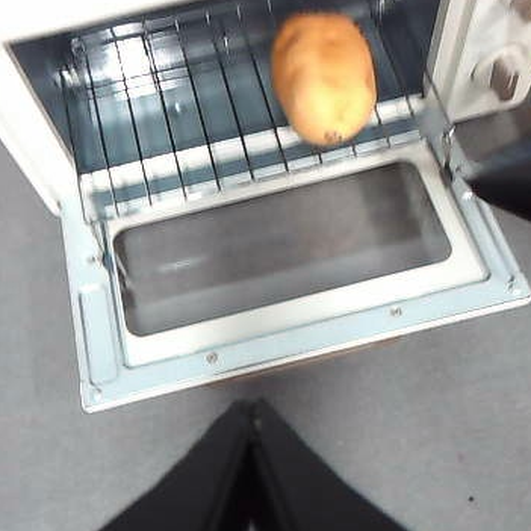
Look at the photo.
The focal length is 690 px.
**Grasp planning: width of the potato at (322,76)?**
62 mm

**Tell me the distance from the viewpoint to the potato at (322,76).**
407 mm

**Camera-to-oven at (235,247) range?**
516 mm

